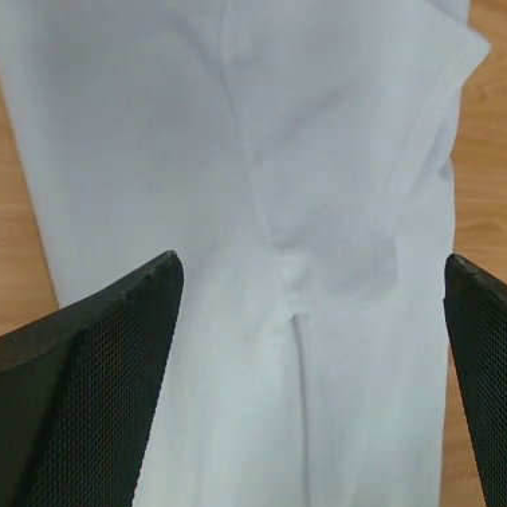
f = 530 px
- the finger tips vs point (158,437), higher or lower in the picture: higher
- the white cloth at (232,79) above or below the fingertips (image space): above
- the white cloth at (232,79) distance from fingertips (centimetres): 11.8
